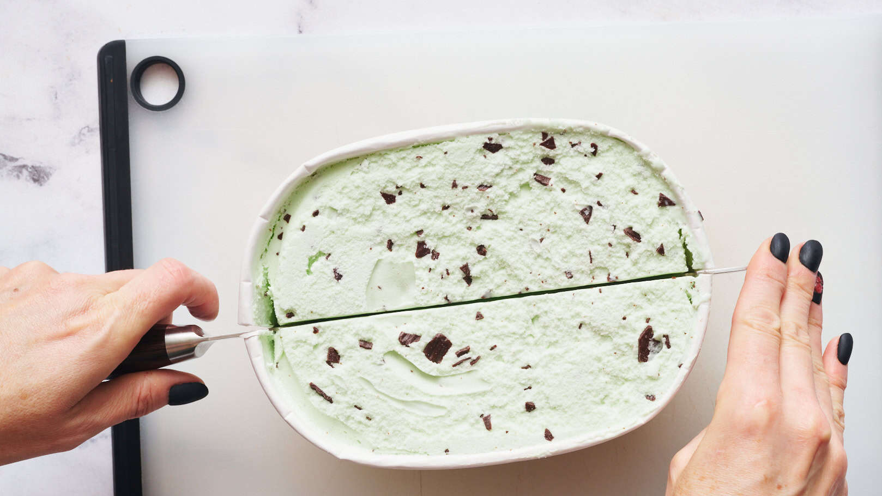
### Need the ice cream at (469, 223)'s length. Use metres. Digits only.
0.170

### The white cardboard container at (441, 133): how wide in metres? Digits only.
0.183

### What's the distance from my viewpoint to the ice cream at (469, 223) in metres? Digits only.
0.319

